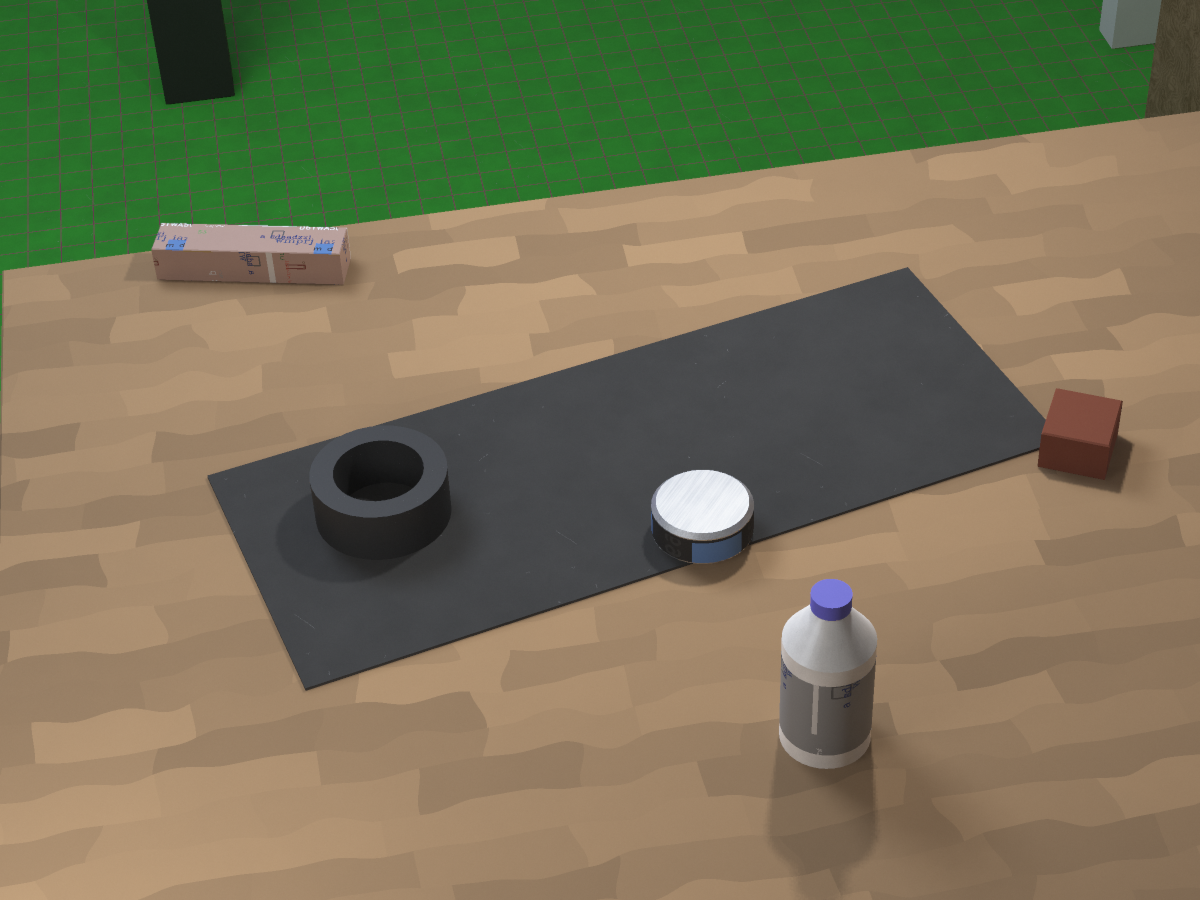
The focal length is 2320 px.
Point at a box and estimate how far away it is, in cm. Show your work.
Pixel: (251, 253)
Edges: (152, 251), (350, 256)
Size in the image = √((350 - 152)² + (256 - 251)²) = 198 px
Actual size ≈ 18.8 cm
Depth = focal length × actual size / size in the image = 2320 × 18.8 / 198 = 220.3 cm
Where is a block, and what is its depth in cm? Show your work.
Pixel: (1080, 433)
Edges: (1071, 472), (1087, 394)
Size in the image = √((1087 - 1071)² + (472 - 394)²) = 80 px
Actual size ≈ 7.0 cm
Depth = focal length × actual size / size in the image = 2320 × 7.0 / 80 = 203.0 cm
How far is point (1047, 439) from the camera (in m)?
1.96
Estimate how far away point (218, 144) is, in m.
3.68
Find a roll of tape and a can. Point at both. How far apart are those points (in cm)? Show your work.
Roll of tape: at (385, 518), depth ≈ 189.1 cm
Can: at (702, 516), depth ≈ 189.6 cm
Offset in the image plane ≈ 25.9 cm
Depth offset = 189.6 - 189.1 = 0.5 cm
Straight-line distance = √(offset in the image plane² + depth offset²) = √(25.9² + 0.5²) = 25.9 cm
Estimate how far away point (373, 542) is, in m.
1.91
